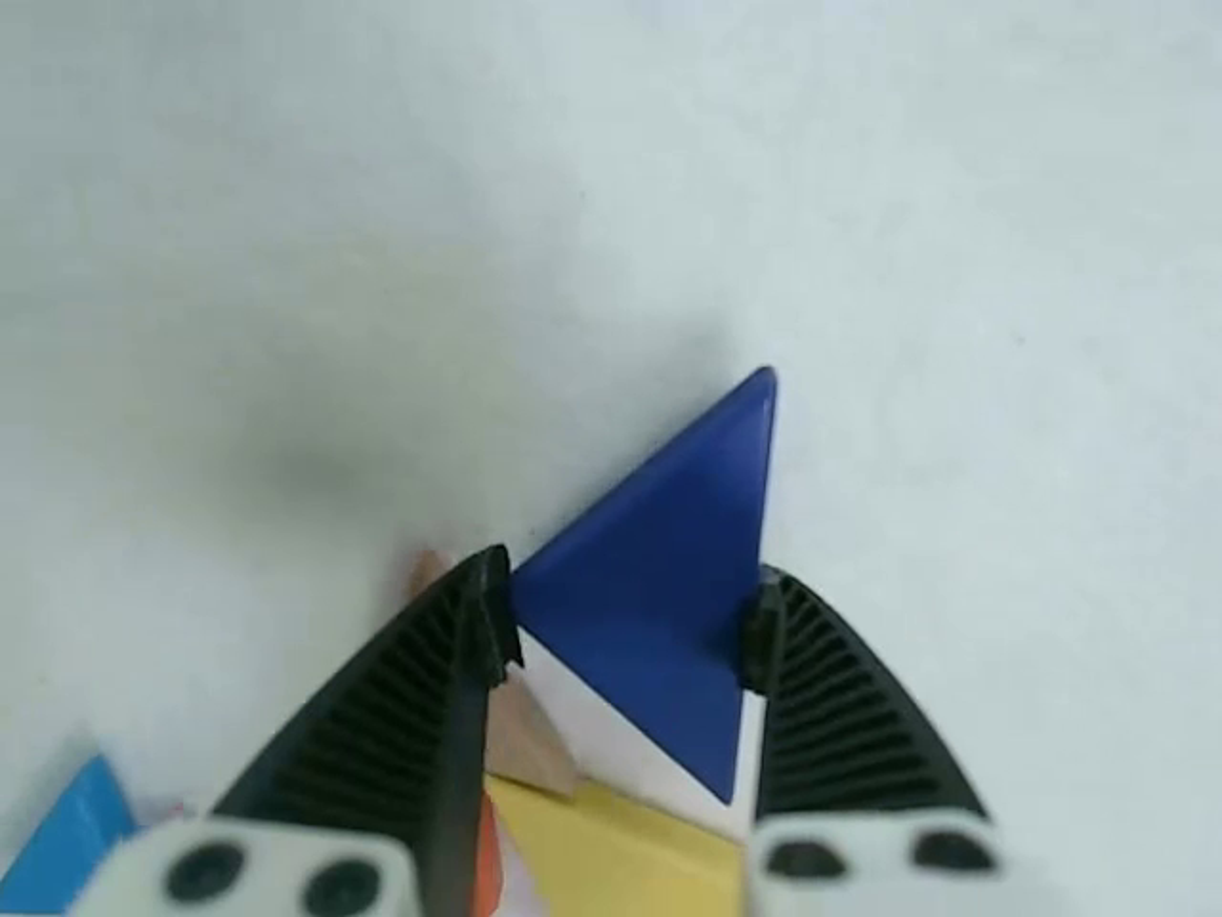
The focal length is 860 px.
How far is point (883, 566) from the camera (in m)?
0.123
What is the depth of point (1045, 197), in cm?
9.8
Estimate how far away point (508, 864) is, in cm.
15.7
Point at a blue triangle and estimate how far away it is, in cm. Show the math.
Position in the image: (634, 593)
Edges: (530, 559), (756, 586)
Apparent span = sqrt((756 - 530)**2 + (586 - 559)**2) = 228 px
Actual span ~ 3.1 cm
Depth = focal length * actual span / apparent span = 860 * 3.1 / 228 = 11.7 cm
